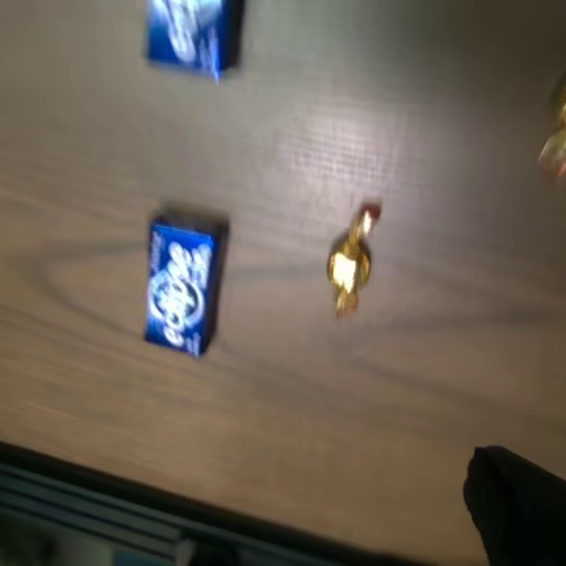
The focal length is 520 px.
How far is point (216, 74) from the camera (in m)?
0.224
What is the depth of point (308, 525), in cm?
36.0
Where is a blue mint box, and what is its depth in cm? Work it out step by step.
Pixel: (192, 24)
Opposite edges: (148, 40), (238, 40)
Apparent span = 238 − 148 = 90 px
Actual span ≈ 3.9 cm
Depth = focal length × actual span ÷ apparent span = 520 × 3.9 ÷ 90 = 22.5 cm
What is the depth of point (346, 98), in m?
0.233
